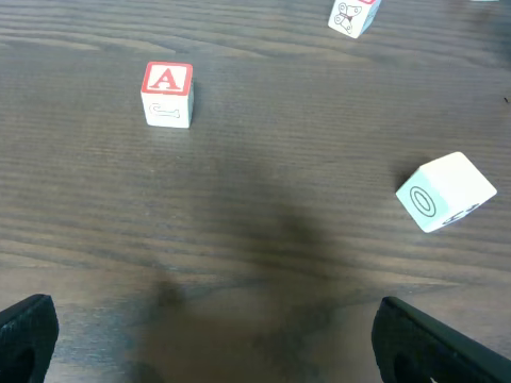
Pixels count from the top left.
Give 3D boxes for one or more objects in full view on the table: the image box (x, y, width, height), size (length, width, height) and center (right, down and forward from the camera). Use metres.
- white toy block: [396, 152, 101, 81]; [0.031, 0.031, 0.031]; [0.105, 0.003, 0.212] m
- white toy block: [142, 62, 52, 67]; [0.032, 0.028, 0.033]; [-0.056, -0.061, 0.225] m

